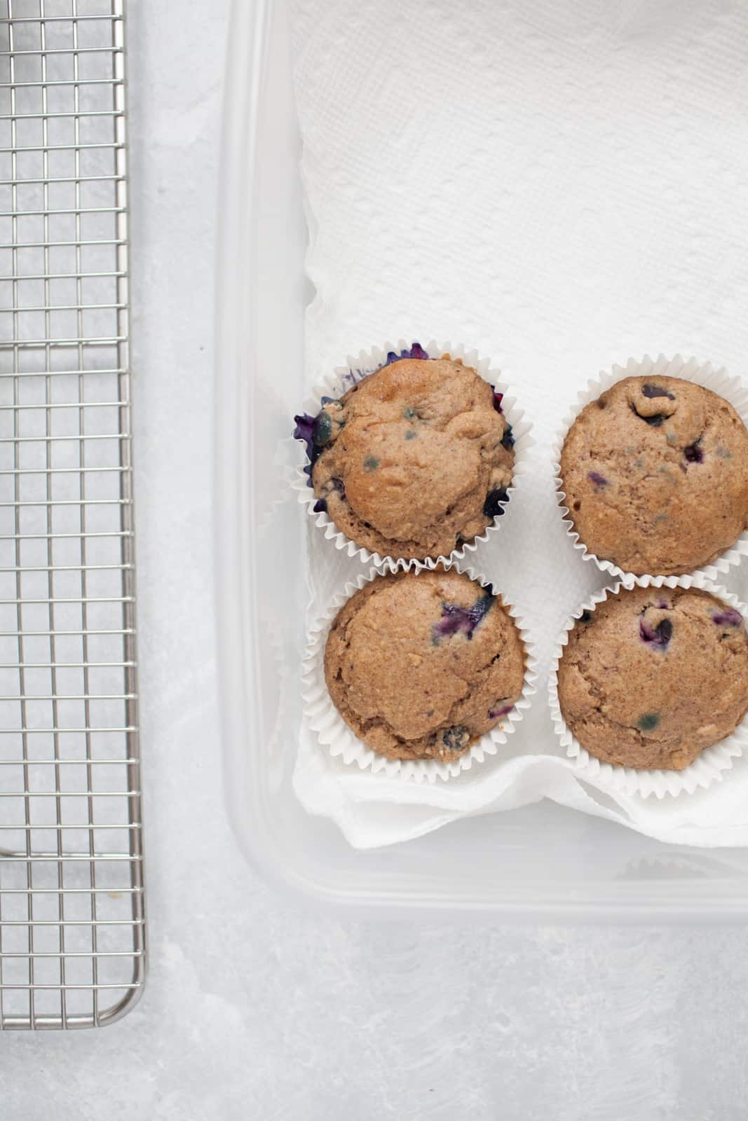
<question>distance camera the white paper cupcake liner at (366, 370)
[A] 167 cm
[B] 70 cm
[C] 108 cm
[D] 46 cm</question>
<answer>[D] 46 cm</answer>
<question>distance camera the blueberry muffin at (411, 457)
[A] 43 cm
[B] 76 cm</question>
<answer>[A] 43 cm</answer>
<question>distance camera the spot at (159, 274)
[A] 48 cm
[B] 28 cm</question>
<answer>[A] 48 cm</answer>
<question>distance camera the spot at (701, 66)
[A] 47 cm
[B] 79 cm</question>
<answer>[A] 47 cm</answer>
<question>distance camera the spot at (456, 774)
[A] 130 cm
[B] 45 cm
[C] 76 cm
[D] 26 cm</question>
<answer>[B] 45 cm</answer>
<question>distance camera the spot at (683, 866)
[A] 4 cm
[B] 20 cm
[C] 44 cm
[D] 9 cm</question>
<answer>[C] 44 cm</answer>
